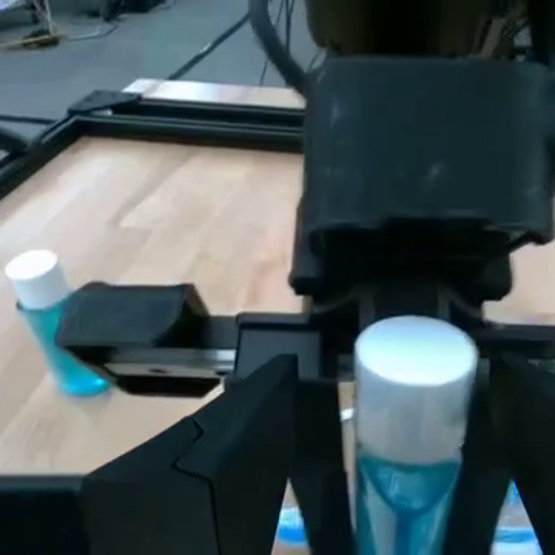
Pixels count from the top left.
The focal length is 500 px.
**Question:** Suppose the camera were aimed squarely at the white cap at pixel (413, 352). Which way, left or right, should it pan to center the blue bottle at pixel (34, 270)?
**Answer:** Left.

**Question:** For someone being photographed and looking back at this camera, is the white cap at pixel (413, 352) on their left or right?
**Answer:** Left.

**Question:** Under the convention that brightness falls off with distance from the lens in a depth image, which object shows up more dimly, the white cap at pixel (413, 352) or the blue bottle at pixel (34, 270)?
**Answer:** The blue bottle.

**Question:** If the camera swivels sideways, in which direction, right or left, does the blue bottle at pixel (34, 270) get centred before it is lost?
**Answer:** Left.

